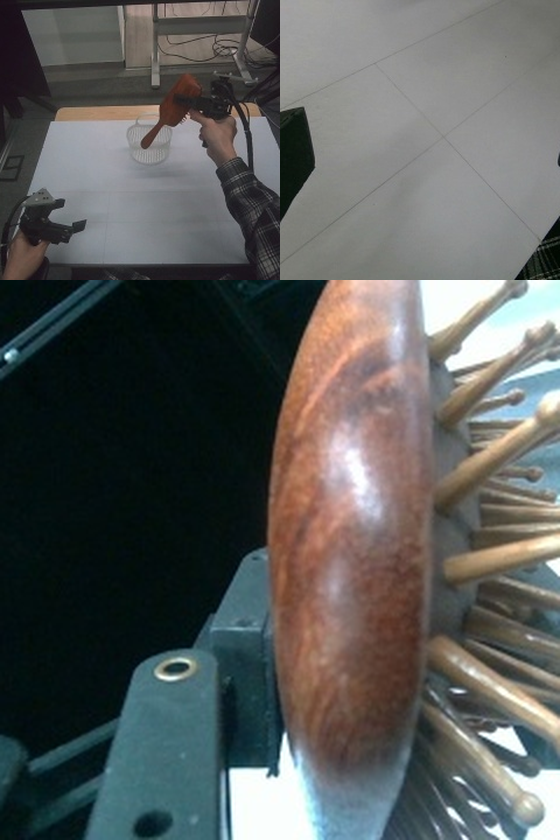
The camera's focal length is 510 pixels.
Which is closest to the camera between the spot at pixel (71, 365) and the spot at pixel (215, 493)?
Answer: the spot at pixel (71, 365)
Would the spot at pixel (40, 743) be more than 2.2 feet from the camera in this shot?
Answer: yes
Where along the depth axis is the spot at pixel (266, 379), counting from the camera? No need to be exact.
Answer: 4 feet
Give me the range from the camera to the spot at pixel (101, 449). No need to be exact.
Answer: 4 feet
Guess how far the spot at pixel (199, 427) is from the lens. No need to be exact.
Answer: 4 feet
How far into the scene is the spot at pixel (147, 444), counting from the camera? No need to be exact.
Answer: 4 feet
